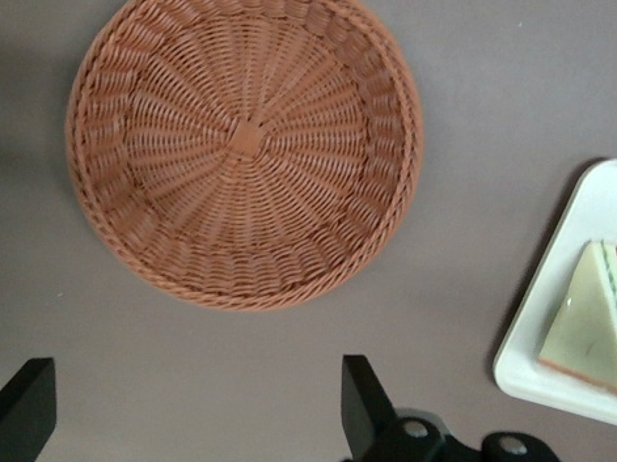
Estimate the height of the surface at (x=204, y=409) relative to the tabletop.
~0 millimetres

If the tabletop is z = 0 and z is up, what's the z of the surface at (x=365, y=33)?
~60 millimetres

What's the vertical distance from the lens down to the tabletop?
~465 millimetres

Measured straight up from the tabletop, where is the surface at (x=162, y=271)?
~42 millimetres

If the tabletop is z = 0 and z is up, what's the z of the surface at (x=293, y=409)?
~0 millimetres

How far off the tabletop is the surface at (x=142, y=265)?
~51 millimetres

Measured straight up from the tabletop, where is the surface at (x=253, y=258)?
~17 millimetres

